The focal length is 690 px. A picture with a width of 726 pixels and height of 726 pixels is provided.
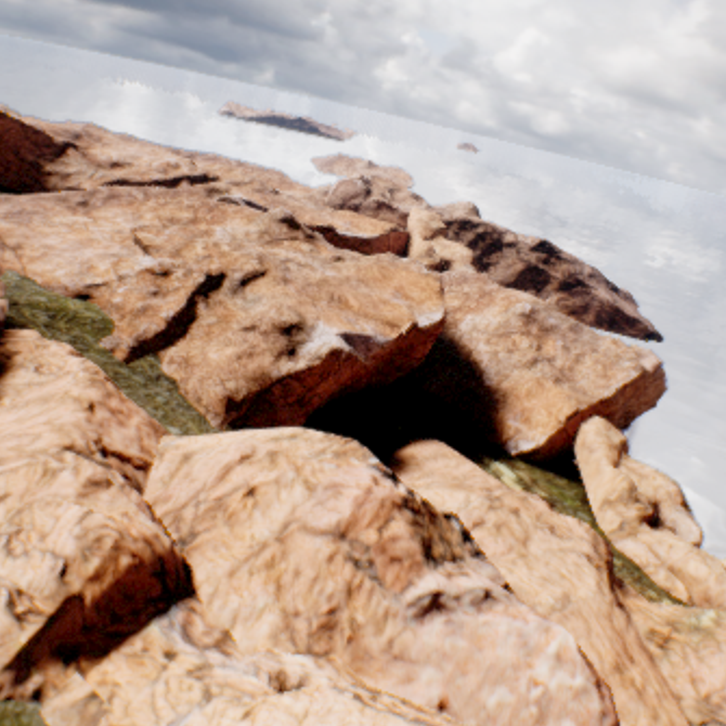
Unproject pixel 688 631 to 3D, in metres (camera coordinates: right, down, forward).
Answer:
(15.01, 11.96, 34.51)

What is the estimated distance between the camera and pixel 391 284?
5778cm

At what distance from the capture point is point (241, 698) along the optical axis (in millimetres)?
18341

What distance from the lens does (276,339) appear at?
4257 centimetres

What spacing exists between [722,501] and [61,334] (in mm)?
54058

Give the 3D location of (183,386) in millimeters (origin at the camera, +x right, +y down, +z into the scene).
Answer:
(-10141, 1055, 40373)

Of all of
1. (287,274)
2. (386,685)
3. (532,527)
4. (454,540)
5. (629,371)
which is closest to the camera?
(386,685)

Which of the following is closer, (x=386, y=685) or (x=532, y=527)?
(x=386, y=685)

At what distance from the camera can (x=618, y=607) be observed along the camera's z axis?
34003 millimetres

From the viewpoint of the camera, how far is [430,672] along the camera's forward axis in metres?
23.2

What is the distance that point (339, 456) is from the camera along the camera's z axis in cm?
2859

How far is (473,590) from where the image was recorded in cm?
2520

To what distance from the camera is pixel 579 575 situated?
114 ft

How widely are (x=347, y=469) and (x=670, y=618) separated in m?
18.5

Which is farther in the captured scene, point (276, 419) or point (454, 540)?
point (276, 419)

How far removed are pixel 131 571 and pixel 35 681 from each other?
3339mm

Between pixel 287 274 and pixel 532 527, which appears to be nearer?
pixel 532 527

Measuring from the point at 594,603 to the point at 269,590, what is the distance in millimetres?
16655

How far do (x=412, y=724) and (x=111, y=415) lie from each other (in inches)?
734

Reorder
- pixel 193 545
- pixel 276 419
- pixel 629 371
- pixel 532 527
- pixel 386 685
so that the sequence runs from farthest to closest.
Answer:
1. pixel 629 371
2. pixel 276 419
3. pixel 532 527
4. pixel 193 545
5. pixel 386 685

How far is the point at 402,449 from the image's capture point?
1824 inches

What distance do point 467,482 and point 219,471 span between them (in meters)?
17.4

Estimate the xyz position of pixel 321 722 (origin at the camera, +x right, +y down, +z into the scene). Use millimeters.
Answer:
(-839, 7365, 16311)
